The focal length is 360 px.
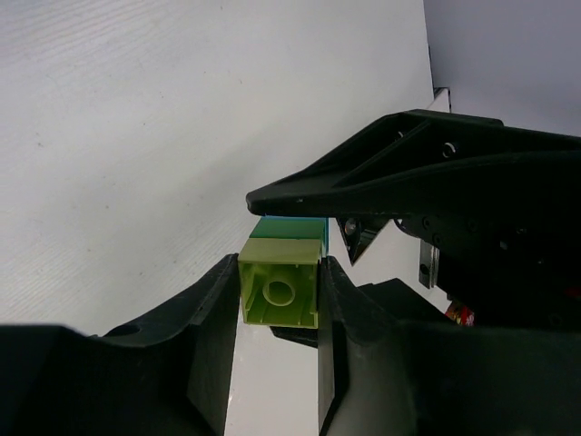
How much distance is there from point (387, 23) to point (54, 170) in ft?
1.59

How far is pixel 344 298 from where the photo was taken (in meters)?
0.10

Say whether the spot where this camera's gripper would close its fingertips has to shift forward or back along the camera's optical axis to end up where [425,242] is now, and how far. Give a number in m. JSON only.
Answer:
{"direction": "forward", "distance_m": 0.031}

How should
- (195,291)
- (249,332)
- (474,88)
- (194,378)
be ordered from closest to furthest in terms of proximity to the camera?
(194,378) → (195,291) → (249,332) → (474,88)

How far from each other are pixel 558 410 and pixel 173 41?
0.35 metres

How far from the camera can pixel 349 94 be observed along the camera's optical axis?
0.49 meters

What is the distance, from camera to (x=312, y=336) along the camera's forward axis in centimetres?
15.8

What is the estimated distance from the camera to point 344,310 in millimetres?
89

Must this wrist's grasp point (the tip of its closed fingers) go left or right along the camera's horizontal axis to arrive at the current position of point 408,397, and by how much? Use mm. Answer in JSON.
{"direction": "right", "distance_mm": 19}

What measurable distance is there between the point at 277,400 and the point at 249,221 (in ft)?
0.96

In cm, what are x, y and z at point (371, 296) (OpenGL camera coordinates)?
(4.2, -3.6, -17.5)

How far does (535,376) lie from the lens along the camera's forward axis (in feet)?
0.10

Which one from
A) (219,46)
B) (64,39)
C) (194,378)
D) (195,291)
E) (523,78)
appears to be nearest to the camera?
(194,378)

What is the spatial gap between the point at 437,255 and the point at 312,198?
0.271ft

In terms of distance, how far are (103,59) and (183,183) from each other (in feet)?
0.40

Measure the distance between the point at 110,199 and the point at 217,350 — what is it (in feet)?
0.81

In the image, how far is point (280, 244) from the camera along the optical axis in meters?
0.14

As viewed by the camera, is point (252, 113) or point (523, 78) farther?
point (523, 78)

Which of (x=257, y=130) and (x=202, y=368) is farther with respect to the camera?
(x=257, y=130)

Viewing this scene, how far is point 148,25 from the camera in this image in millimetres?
294

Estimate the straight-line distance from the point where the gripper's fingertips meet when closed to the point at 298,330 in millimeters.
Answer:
34

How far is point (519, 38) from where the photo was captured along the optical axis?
568 mm

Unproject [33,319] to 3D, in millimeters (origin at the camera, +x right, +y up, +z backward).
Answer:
(-204, -77, -282)

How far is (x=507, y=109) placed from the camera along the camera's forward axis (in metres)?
0.65

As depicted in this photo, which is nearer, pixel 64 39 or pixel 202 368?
pixel 202 368

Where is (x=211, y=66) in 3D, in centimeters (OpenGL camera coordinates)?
(-7.2, 15.2, -34.2)

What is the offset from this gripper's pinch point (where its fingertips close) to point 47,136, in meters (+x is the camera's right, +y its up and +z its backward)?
(-0.173, 0.082, -0.113)
